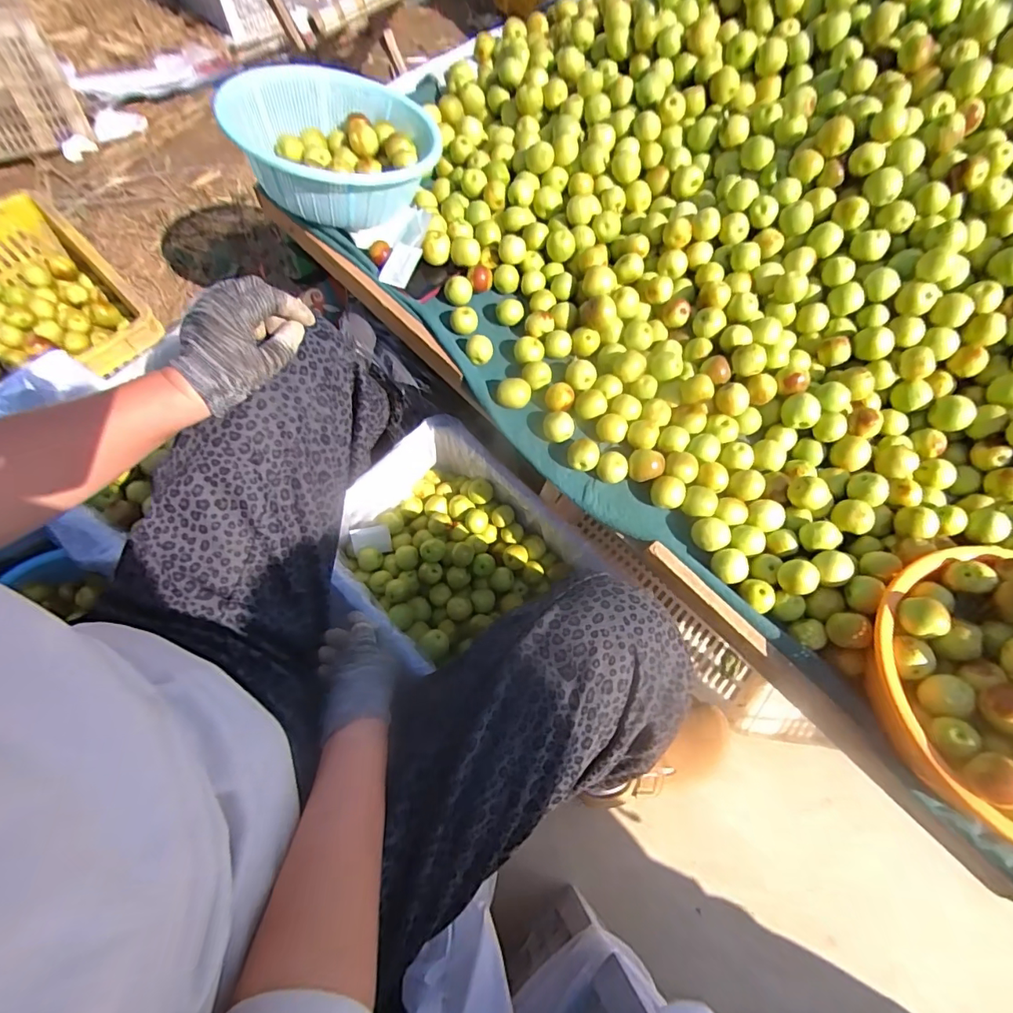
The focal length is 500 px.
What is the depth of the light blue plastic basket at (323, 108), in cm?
66.3
